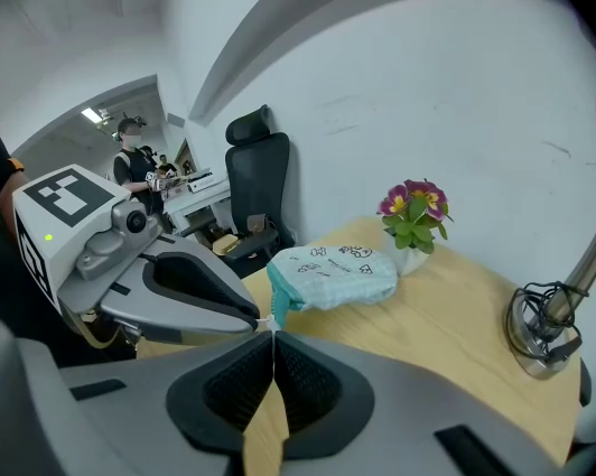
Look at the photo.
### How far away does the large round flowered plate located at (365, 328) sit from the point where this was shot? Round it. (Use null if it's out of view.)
null

### Locate the pouch with one point. (Use null if it's out of view.)
(335, 274)

